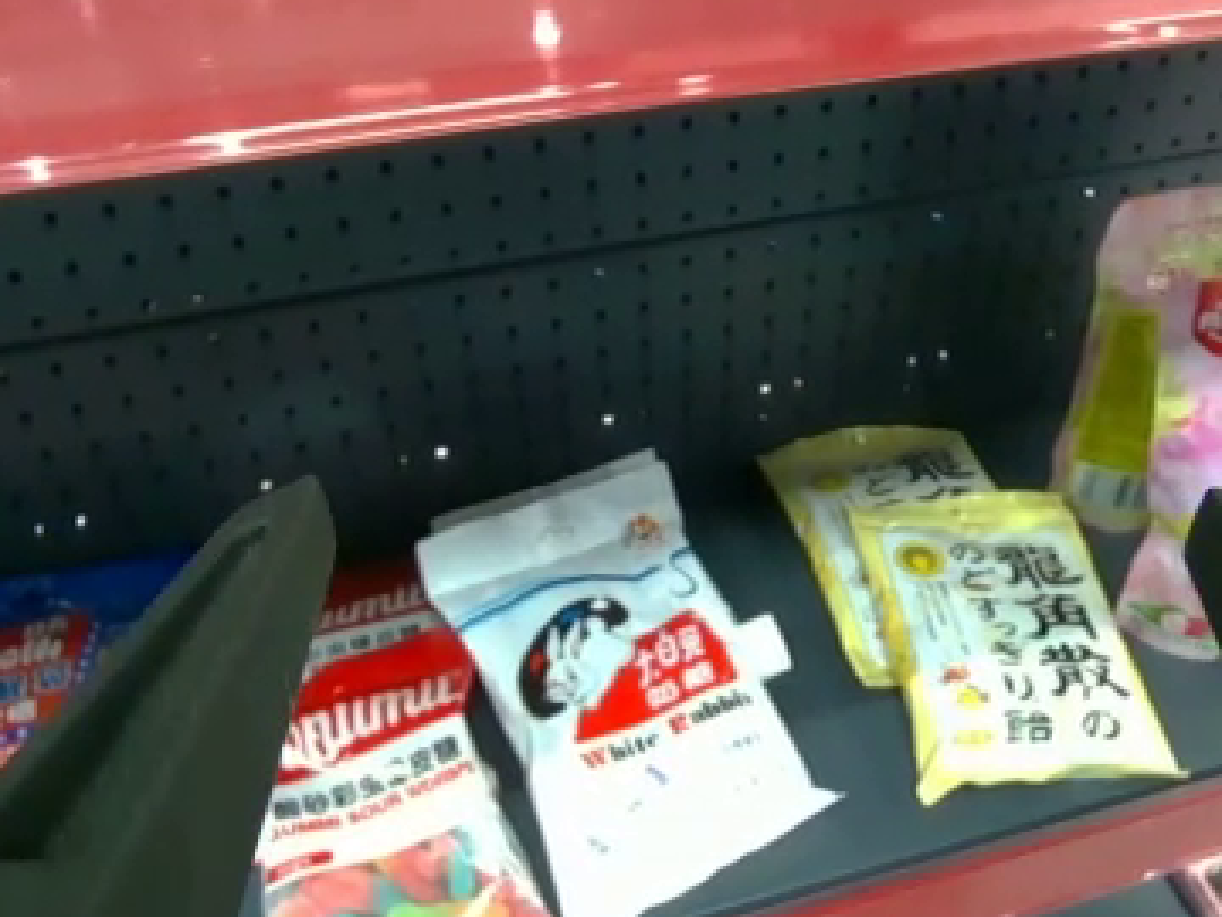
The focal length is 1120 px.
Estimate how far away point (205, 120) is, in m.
0.190
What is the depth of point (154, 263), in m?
0.520
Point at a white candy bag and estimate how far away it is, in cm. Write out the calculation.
Pixel: (568, 585)
Edge pixels: (519, 509), (708, 878)
Size in pixels = √((708 − 519)² + (878 − 509)²) = 415 px
Real size ≈ 21.4 cm
Depth = focal length × real size ÷ size in pixels = 1120 × 21.4 ÷ 415 = 57.8 cm
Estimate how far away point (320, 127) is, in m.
0.194
